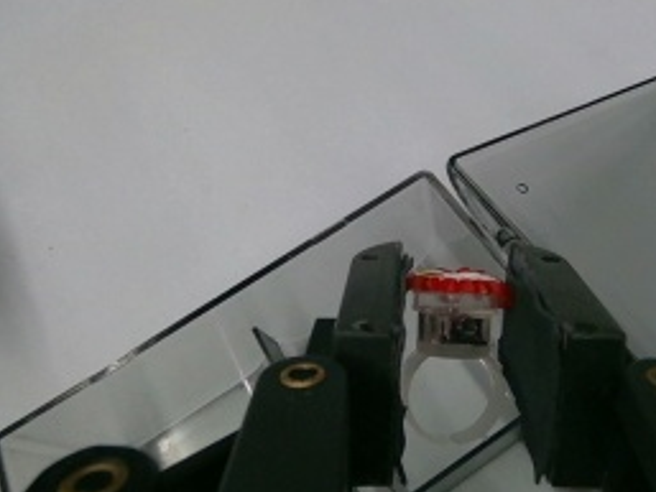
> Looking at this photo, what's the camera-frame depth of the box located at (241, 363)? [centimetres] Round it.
17 cm
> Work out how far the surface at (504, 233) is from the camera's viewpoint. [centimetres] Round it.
11 cm
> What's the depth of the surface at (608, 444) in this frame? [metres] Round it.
0.07 m
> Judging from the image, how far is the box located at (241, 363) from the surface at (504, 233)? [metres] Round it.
0.09 m
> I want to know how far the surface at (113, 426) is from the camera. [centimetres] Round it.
16 cm
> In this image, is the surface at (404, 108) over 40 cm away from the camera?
Nope
